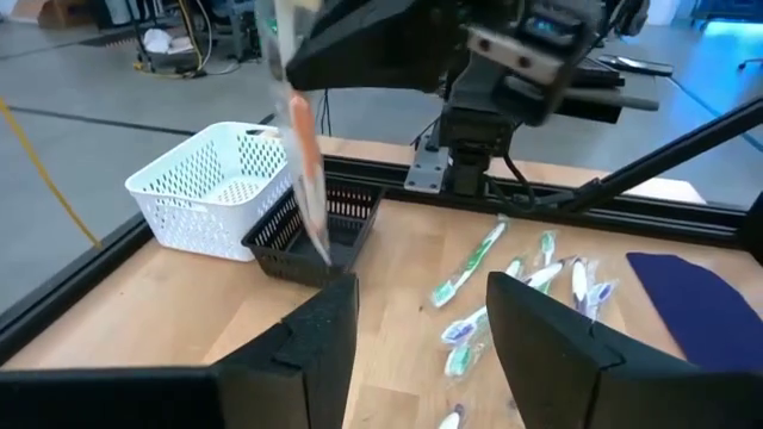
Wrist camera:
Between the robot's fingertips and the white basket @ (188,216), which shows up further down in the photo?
The robot's fingertips are further down in the photo.
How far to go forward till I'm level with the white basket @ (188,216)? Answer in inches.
Around 10.9 inches to go.
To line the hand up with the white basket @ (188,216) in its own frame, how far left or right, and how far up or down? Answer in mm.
Move the gripper 214 millimeters left and 78 millimeters down.
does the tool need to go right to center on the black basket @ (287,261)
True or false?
False.
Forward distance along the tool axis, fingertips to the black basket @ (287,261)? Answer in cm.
Around 24.3 centimeters forward.
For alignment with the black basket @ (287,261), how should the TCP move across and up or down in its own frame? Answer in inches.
The alignment correction needed for the black basket @ (287,261) in the gripper's own frame is 4.1 inches left and 4.4 inches down.
